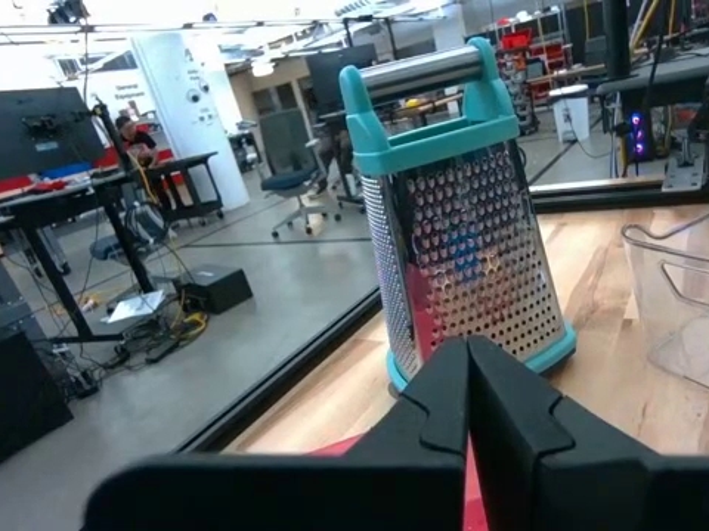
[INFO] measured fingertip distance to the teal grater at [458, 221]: 22cm
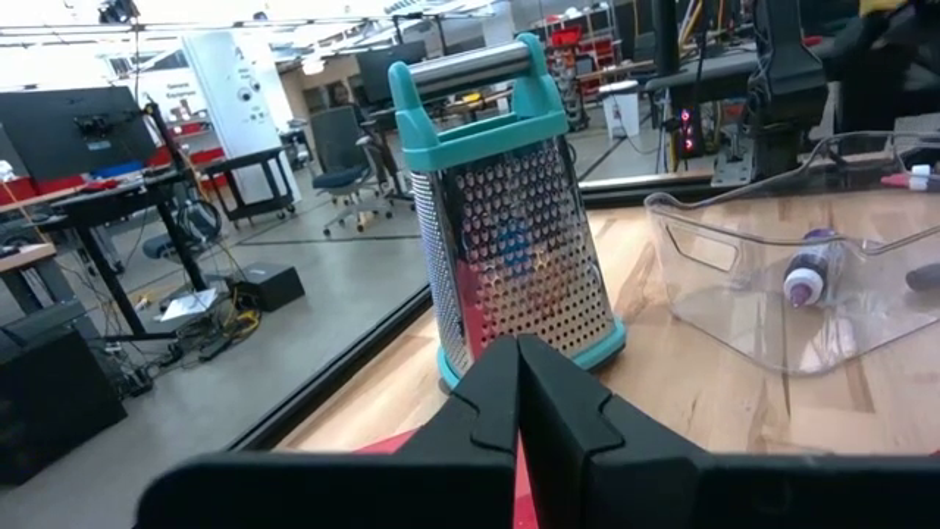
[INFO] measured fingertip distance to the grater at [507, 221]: 22cm
